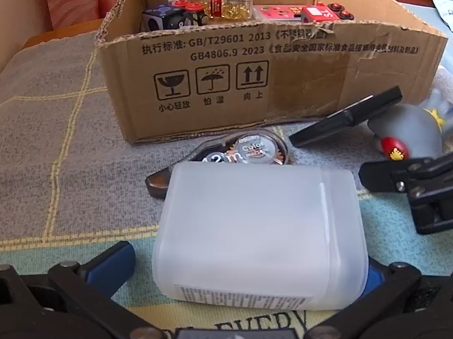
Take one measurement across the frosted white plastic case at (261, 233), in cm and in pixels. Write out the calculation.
True size ≈ 6.4 cm
Opposite edges: (258, 308), (264, 164)
Size in pixels = sqrt((264 - 258)^2 + (308 - 164)^2) = 144 px
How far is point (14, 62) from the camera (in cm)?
29.4
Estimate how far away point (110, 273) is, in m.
0.112
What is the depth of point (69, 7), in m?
0.417
